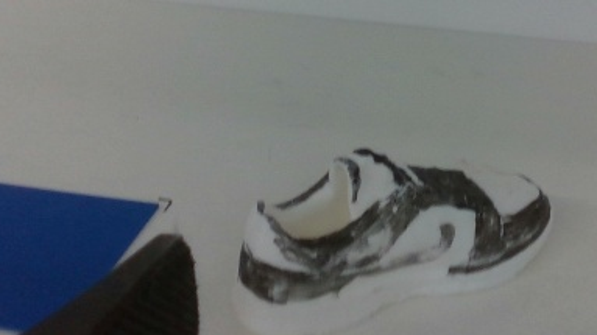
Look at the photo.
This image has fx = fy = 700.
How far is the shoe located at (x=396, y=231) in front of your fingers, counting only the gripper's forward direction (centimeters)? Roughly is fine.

19 centimeters

